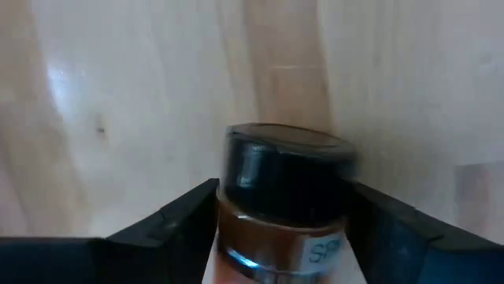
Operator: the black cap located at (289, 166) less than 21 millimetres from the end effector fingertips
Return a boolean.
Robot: False
